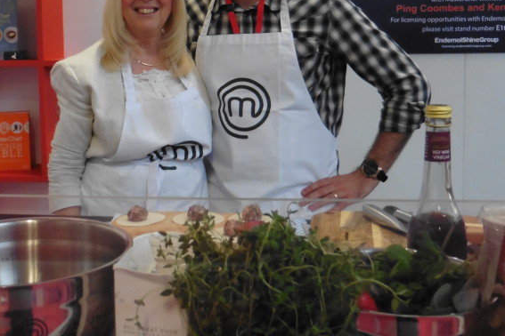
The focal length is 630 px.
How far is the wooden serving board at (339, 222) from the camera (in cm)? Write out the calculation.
Edge pixels: (113, 219), (484, 233)
True size ~ 39.2 cm
Size in the image = sqrt((484 - 113)**2 + (233 - 219)**2) = 371 px
Depth = focal length * true size / size in the image = 630 * 39.2 / 371 = 66.6 cm
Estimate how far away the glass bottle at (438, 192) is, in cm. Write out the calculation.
Edge pixels: (445, 104), (445, 255)
True size ~ 16.7 cm
Size in the image = 255 - 104 = 151 px
Depth = focal length * true size / size in the image = 630 * 16.7 / 151 = 69.7 cm
